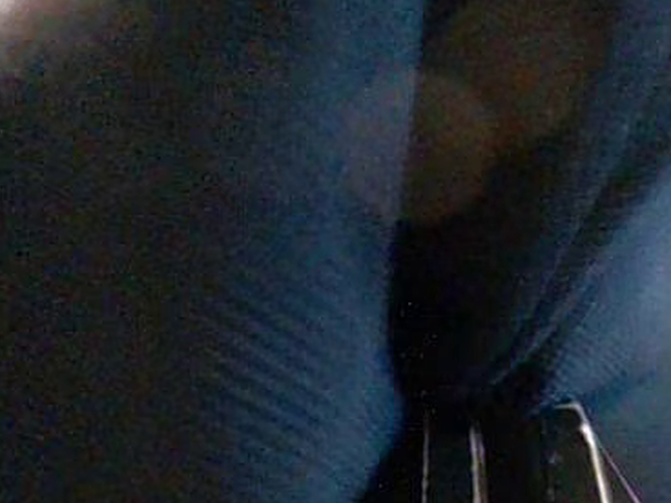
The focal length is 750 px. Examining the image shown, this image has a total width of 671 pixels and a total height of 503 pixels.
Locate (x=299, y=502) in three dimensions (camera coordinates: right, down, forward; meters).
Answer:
(-0.003, 0.022, 0.065)

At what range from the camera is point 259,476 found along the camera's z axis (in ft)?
0.205

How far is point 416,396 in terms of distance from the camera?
7.9cm

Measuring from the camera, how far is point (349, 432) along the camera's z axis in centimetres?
6.8

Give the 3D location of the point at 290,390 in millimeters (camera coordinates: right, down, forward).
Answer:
(-4, 12, 63)

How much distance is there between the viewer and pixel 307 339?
0.064m

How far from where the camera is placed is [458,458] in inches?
2.90

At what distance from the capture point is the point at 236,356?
62 mm

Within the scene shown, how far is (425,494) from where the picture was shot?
70 mm

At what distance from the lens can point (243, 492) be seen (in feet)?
0.204

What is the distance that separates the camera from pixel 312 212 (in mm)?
63

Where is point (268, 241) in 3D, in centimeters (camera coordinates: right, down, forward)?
(-0.5, -0.1, 6.2)
